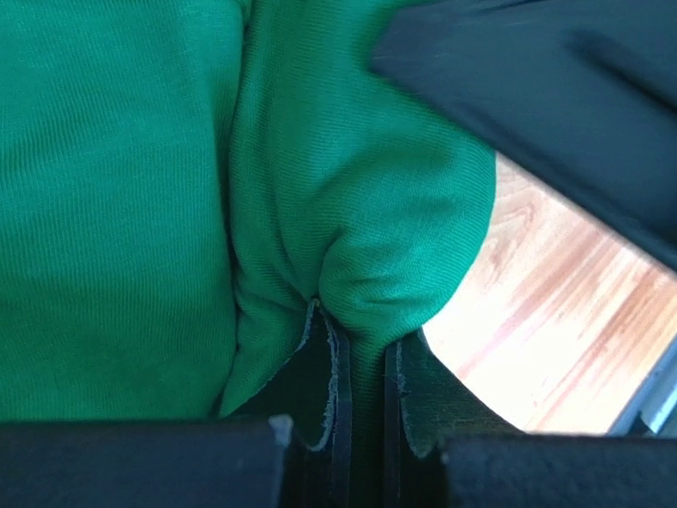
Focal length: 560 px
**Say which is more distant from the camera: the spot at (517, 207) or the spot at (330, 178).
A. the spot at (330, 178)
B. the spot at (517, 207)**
B

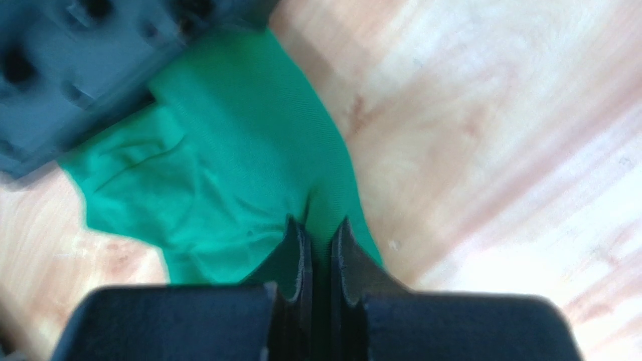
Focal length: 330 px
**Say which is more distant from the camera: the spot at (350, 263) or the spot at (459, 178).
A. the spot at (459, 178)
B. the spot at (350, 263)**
A

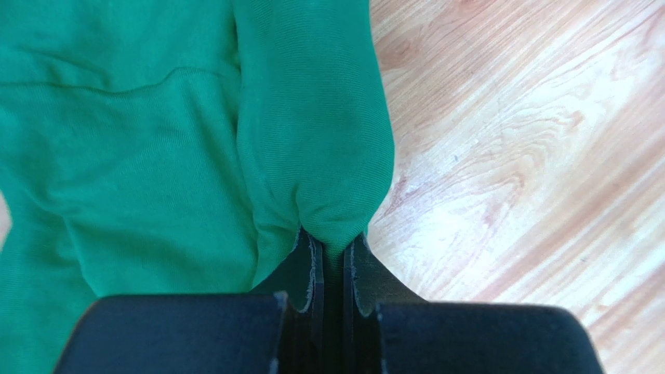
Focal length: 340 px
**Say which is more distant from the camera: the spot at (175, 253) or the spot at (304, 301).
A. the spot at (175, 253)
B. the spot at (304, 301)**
A

